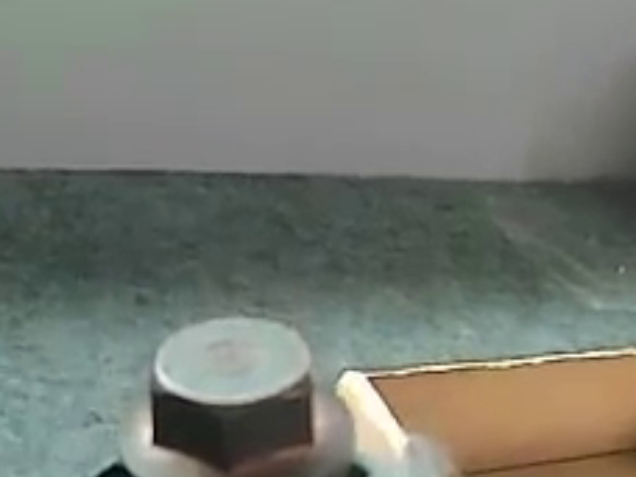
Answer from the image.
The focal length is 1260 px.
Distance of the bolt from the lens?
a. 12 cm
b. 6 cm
a

